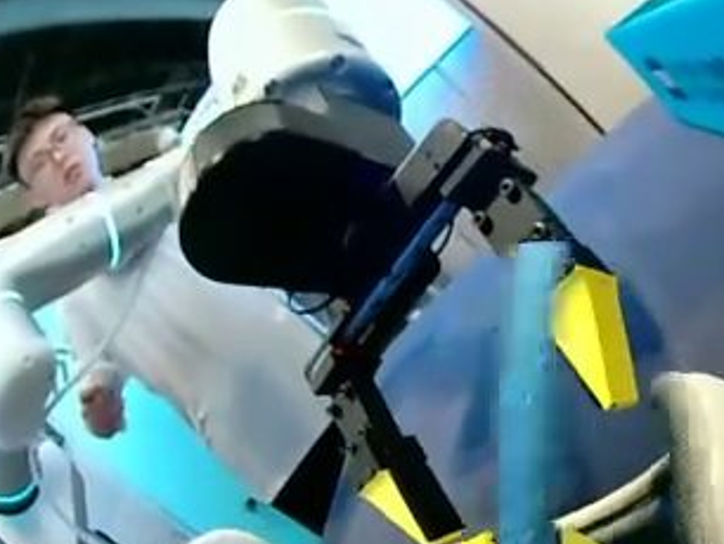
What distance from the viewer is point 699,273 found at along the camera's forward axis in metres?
0.268

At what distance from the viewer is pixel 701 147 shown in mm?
394

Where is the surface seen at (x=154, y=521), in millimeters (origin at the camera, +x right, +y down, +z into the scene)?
(-1109, 1110, 2088)

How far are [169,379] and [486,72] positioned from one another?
146.7 cm

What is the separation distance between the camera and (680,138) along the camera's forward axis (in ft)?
1.489

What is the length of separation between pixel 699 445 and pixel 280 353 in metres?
1.006

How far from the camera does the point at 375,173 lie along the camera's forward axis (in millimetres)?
202

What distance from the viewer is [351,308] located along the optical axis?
8.79 inches

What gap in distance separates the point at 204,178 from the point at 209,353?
87.1cm

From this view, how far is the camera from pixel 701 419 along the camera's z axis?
0.060 metres

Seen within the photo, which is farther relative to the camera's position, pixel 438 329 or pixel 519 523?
pixel 438 329

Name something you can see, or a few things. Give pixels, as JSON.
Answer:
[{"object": "insole", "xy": [526, 431]}]

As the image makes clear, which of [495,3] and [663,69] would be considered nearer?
[663,69]

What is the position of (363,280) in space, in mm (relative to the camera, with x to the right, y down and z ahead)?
(0, 4, 217)

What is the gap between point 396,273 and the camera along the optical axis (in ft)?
0.684

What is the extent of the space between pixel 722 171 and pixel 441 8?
1556 millimetres

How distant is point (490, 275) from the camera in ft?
2.355

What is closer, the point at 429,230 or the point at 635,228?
the point at 429,230
